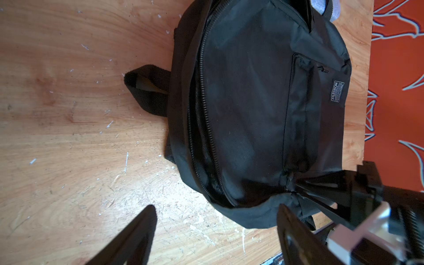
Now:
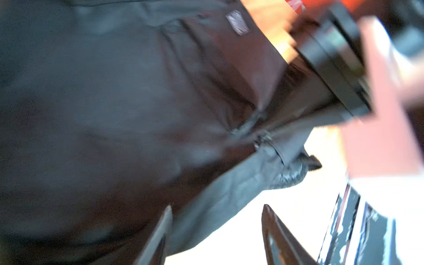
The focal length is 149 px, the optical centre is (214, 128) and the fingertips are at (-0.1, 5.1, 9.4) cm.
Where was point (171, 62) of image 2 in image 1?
[285, 89]
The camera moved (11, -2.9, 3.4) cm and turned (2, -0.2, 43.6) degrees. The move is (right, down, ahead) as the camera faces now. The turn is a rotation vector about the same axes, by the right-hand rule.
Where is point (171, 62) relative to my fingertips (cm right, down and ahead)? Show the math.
Match in image 1: (285, 89)
Lens distortion: small
Corrected for the turn = (285, 89) rotated by (-2, 0.2, -43.6) degrees = (241, 56)
Shift in x = 241 - 171 = 70 px
Pixels from centre = 241 - 214 = 27 px
Depth = (focal length × move right - pixels from centre × move ahead) / shift = (149 × 11 - 27 × 3.4) / 70 = (1639 - 91.8) / 70 = 1547.2 / 70 = 22.1 cm
Right of the camera ≈ -6.3 cm
Down from the camera ≈ -9.1 cm
Offset = (right, down, depth) - fingertips = (-6.3, -9.1, 22.1) - (-0.1, 5.1, 9.4) = (-6.2, -14.2, 12.7) cm
Would the fingertips close on that exact spot? no
